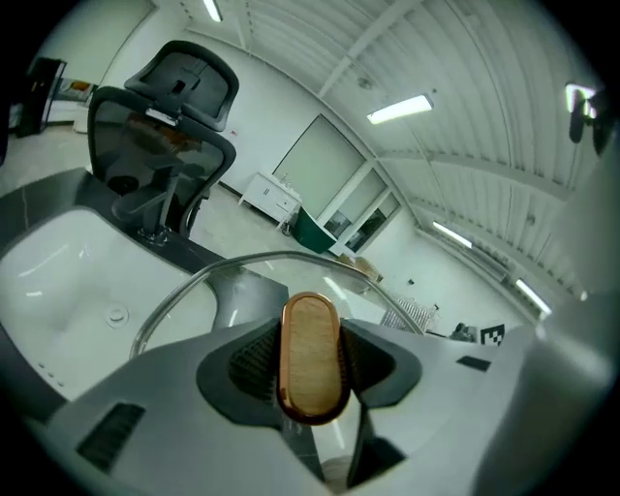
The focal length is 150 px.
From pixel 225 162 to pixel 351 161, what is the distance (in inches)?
141.03

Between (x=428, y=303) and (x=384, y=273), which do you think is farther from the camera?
(x=384, y=273)

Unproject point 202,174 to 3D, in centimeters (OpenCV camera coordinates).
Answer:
(-37.8, -25.4, 41.9)

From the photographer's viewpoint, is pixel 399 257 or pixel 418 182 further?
pixel 399 257

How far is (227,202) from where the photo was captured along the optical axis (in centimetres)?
233.7

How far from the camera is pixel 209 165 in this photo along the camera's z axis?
0.40 meters

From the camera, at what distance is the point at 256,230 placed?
7.692 feet

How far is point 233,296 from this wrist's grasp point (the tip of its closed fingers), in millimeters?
261

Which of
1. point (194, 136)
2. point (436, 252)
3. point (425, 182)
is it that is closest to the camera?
point (194, 136)

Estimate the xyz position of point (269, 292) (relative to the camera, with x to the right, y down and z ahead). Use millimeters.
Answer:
(-109, 125, 381)

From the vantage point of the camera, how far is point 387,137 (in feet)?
7.62

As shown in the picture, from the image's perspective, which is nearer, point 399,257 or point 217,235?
point 217,235

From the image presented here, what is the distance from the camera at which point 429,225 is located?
158.61 inches

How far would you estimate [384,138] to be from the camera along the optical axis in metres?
2.42

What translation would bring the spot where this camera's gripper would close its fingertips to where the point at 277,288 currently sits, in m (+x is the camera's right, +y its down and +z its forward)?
(-0.104, 0.071, 0.310)

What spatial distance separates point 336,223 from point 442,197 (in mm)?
2606

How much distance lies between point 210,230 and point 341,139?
3.32 meters

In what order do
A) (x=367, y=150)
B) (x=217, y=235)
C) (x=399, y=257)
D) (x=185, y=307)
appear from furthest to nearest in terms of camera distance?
(x=399, y=257), (x=367, y=150), (x=217, y=235), (x=185, y=307)

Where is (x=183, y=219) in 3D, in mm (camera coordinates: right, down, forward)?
(-554, -119, 519)

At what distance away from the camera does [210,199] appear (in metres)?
2.04

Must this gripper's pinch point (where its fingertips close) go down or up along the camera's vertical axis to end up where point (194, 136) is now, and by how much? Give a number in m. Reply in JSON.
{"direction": "up", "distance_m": 0.367}

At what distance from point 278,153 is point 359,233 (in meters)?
3.08

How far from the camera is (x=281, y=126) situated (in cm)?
251.4

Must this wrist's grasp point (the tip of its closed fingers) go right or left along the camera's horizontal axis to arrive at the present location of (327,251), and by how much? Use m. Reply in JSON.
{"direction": "right", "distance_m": 0.508}

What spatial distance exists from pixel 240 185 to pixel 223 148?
2968mm

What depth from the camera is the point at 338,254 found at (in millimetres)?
4238

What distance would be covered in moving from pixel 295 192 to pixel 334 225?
144.8cm
